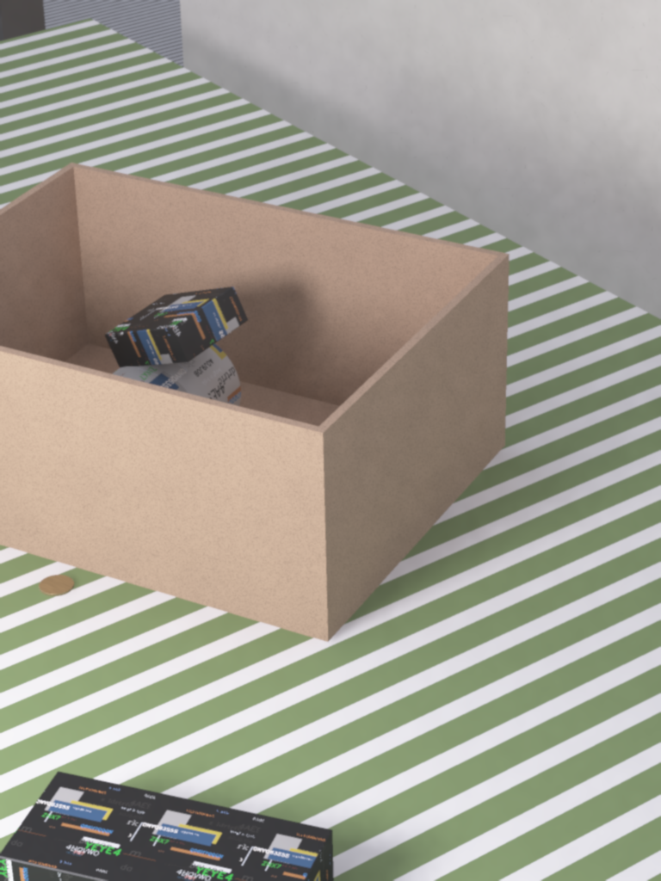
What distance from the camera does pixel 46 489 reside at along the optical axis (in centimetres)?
165.8

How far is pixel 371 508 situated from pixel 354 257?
27.0 centimetres

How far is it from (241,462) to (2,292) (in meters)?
0.38

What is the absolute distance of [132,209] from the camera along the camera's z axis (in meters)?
1.88

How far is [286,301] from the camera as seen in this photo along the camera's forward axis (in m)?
1.85

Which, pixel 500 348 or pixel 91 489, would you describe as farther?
pixel 500 348

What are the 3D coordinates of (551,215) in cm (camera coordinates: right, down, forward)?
(22.3, -22.8, 230.0)

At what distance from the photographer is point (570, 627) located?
1.60 m

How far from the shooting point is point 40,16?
4.08 metres

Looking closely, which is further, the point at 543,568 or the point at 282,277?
the point at 282,277

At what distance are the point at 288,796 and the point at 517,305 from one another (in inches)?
27.62

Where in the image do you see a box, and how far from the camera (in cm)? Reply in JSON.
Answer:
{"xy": [176, 327], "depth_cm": 170.2}

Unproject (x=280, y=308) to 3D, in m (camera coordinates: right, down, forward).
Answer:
(-0.041, -0.108, 1.856)

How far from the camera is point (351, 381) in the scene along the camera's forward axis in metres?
1.86

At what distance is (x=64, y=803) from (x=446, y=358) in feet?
1.54

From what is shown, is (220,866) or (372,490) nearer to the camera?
(220,866)

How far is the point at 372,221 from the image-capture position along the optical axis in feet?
7.17

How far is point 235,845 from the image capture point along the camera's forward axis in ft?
4.42
